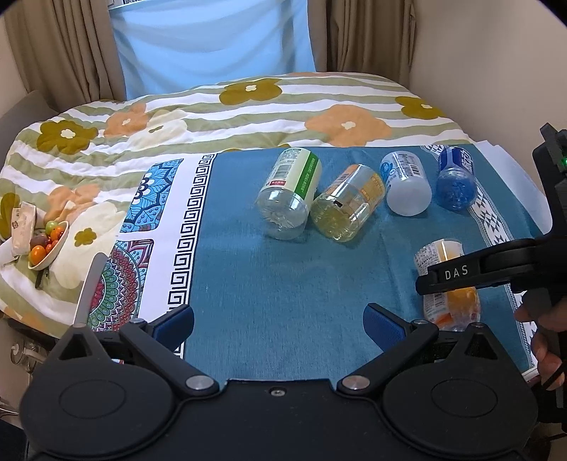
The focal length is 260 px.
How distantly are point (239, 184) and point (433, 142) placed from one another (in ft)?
2.187

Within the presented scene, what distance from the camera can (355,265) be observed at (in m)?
0.285

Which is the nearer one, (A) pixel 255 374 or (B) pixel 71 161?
(A) pixel 255 374

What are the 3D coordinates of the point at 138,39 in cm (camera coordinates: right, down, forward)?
(-78.4, -116.2, 98.5)

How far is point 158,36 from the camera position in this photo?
3.309ft

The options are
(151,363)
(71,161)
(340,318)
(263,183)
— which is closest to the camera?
(151,363)

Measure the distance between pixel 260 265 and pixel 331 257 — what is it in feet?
0.264

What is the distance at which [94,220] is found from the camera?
0.619 metres

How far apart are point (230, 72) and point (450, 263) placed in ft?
5.116

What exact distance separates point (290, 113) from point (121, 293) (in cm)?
81.0

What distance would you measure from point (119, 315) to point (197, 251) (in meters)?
0.126

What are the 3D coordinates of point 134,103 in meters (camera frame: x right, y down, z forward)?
(-0.706, -0.698, 1.020)

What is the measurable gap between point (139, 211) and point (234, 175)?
158mm

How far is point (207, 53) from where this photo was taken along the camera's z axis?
3.810 ft

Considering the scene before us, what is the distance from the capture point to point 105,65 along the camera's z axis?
3.210 ft

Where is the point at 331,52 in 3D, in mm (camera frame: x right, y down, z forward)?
(302, -1085, 1172)

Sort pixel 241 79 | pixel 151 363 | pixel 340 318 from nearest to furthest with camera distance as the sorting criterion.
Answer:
pixel 151 363, pixel 340 318, pixel 241 79

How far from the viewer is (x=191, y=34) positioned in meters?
1.050

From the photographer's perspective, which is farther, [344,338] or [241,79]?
[241,79]

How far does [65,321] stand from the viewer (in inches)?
19.34

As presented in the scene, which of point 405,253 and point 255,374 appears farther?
point 405,253

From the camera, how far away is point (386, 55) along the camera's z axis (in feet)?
3.682

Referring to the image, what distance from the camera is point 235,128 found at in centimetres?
82.1
